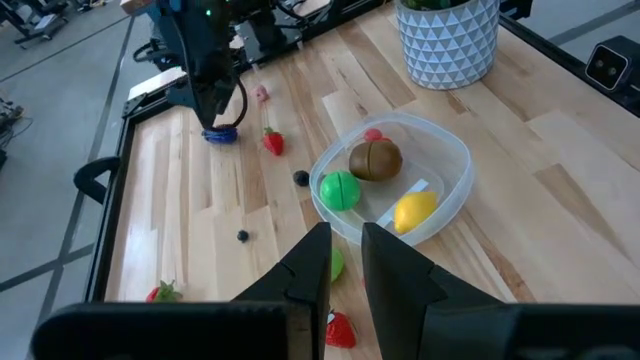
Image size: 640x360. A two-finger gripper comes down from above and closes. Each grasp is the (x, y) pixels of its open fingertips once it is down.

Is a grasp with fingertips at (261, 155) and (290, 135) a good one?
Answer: Yes

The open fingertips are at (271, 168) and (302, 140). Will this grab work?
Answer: No

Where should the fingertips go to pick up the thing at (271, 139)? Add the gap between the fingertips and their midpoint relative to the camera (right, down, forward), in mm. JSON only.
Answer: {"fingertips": [[264, 153], [286, 136]], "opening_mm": 44, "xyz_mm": [-76, -62, 522]}

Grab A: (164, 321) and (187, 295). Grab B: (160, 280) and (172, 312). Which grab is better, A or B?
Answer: B

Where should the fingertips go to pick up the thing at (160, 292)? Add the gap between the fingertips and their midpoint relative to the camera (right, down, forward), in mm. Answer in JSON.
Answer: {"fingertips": [[148, 313], [185, 277]], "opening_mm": 63, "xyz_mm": [-205, 148, 424]}

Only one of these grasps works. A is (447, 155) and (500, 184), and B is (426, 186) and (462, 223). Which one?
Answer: B

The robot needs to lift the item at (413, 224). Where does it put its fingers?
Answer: [[392, 206], [470, 196]]

